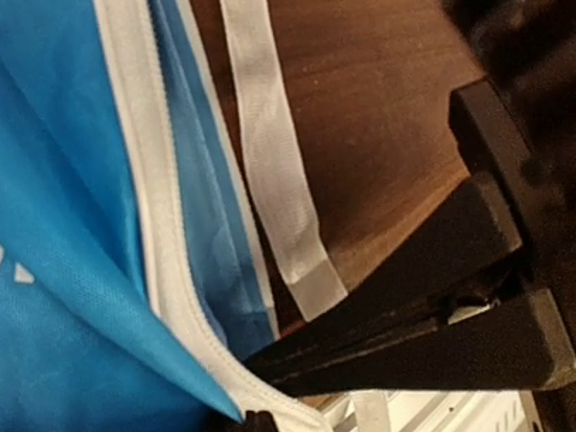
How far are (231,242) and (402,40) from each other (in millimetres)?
127

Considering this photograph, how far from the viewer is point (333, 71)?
0.578 ft

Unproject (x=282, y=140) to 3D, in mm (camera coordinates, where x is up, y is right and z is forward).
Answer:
(25, -2, 161)

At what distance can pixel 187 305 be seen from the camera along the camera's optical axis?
9.3 cm

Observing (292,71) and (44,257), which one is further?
(292,71)

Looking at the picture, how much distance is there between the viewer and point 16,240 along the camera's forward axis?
7.2 centimetres

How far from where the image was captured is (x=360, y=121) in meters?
0.184

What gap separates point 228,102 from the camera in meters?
0.148

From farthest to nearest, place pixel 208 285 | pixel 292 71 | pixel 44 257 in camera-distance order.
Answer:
1. pixel 292 71
2. pixel 208 285
3. pixel 44 257

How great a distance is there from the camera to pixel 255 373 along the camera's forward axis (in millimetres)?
115

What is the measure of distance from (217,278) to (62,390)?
2.50 inches

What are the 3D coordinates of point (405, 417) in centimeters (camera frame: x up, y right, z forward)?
(-9.3, 5.6, 20.5)

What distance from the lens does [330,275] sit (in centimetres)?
17.4

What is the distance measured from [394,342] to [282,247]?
68 millimetres

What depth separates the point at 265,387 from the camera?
3.94 inches

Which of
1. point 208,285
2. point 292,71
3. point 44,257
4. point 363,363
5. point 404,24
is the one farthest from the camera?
point 404,24

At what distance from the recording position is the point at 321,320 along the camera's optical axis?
0.110 meters

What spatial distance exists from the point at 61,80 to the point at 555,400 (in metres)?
0.146

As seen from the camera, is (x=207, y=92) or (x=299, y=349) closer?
(x=299, y=349)

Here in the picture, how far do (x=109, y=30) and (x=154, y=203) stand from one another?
0.035 metres

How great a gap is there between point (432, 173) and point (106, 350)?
0.170 metres

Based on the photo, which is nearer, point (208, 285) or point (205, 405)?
point (205, 405)

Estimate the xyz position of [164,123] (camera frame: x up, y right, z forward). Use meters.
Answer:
(0.018, -0.024, 0.092)
